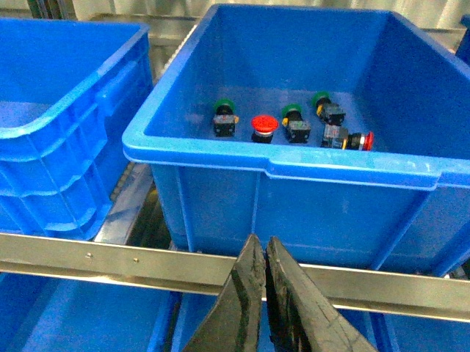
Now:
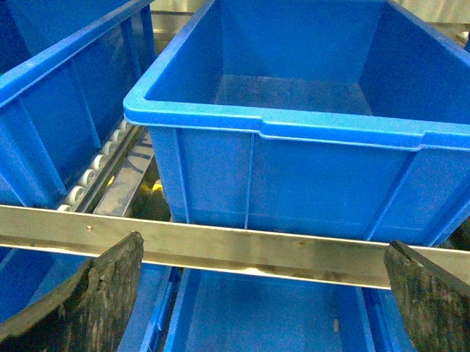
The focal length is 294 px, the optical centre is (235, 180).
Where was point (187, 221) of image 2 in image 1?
[189, 247]
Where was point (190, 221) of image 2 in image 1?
[192, 247]
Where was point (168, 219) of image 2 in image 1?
[168, 243]
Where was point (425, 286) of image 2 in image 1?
on the gripper
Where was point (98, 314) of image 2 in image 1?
on the gripper
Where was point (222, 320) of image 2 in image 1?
hidden
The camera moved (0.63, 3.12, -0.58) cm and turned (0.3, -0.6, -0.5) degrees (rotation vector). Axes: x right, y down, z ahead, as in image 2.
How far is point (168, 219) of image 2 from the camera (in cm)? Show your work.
In image 1: (168, 243)
Lens distortion: small
With the camera's turn undone = (168, 243) rotated by (-0.3, 0.6, 0.5) degrees = (171, 244)
Parallax in y = 244 − 219 = 25 px
Pixels from centre = 244 − 180 = 64 px
Depth = (focal length × move down − pixels from centre × move ahead) / parallax = (294 × 3.12 − 64 × (-0.58)) / 25 = (917.28 − (-37.12)) / 25 = 954.4 / 25 = 38.2 cm
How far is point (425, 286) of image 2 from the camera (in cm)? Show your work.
In image 1: it moves with the camera, so can't triangulate
Depth by eye ≈ 8.3 cm
